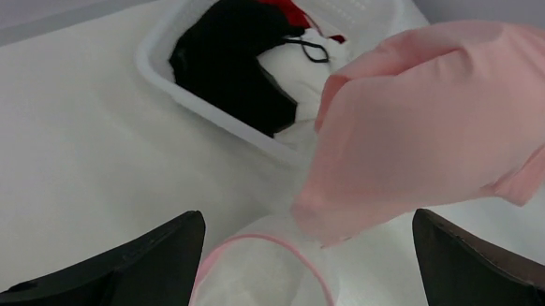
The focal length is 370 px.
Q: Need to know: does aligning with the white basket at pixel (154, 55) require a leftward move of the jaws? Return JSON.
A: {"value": true}
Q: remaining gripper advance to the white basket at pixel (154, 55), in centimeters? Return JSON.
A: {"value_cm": 28.4}
